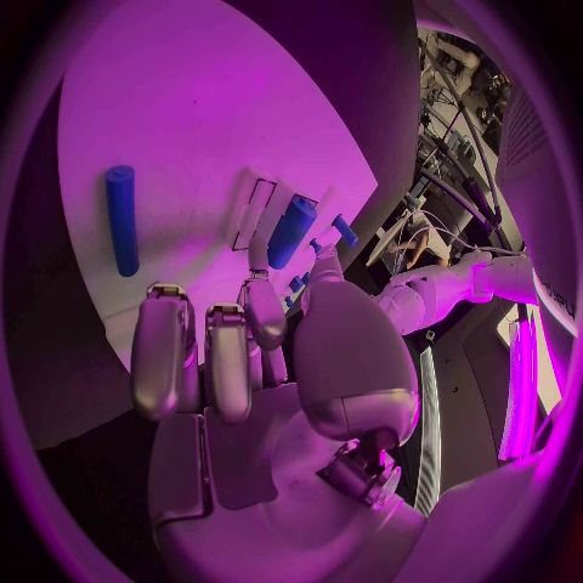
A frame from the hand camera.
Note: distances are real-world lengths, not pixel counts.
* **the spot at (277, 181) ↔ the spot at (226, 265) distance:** 0.086 metres
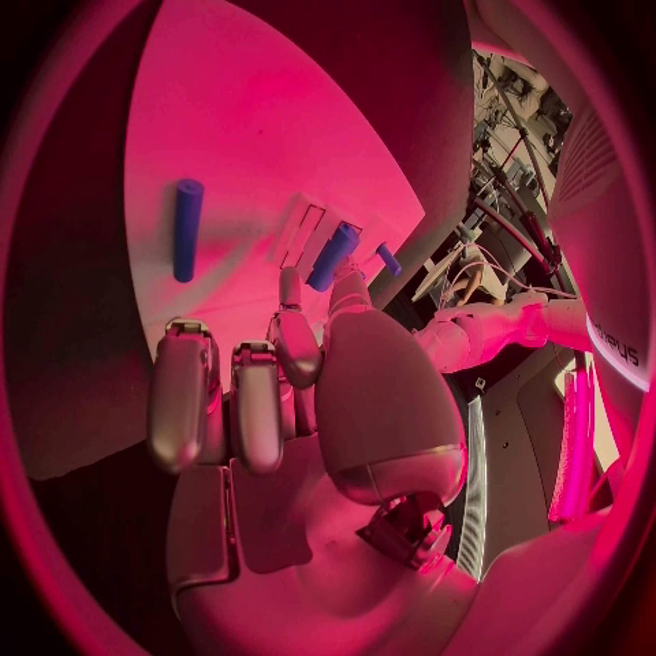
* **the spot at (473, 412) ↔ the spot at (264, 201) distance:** 3.599 metres
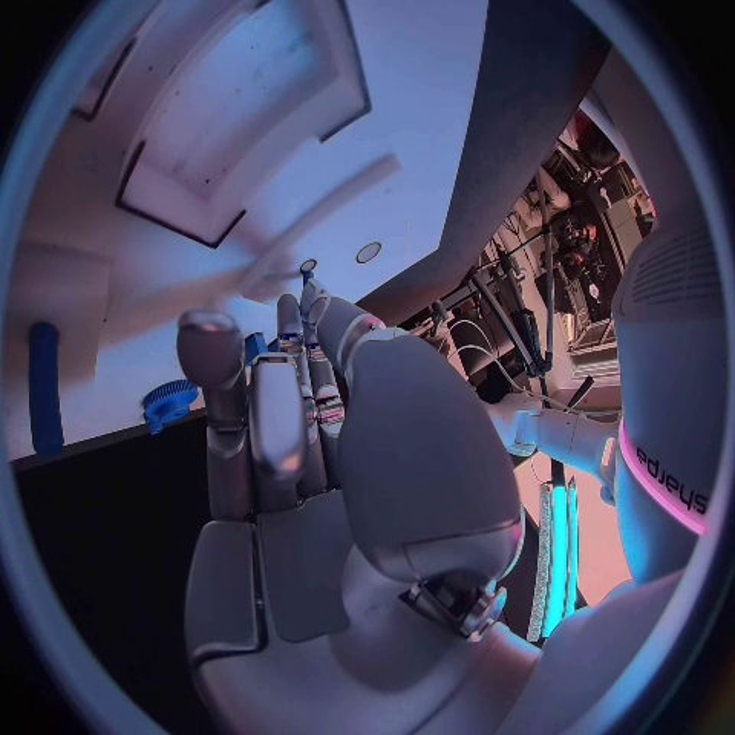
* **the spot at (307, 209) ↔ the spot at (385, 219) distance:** 0.061 metres
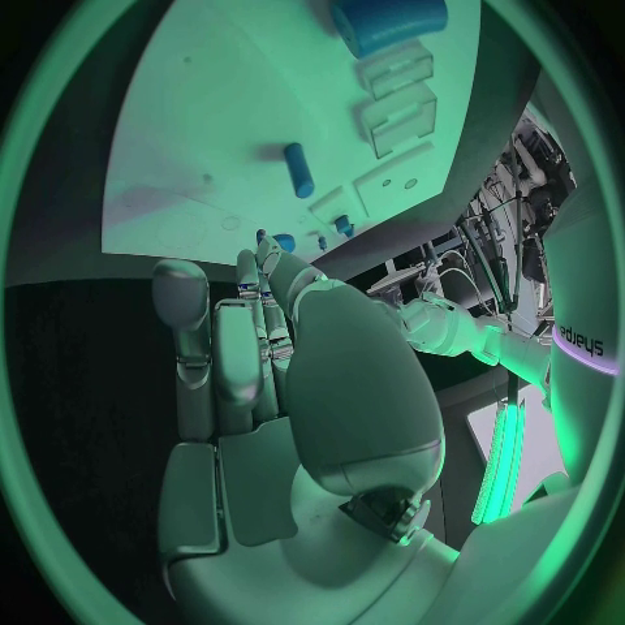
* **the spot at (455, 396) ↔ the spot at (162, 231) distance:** 3.762 metres
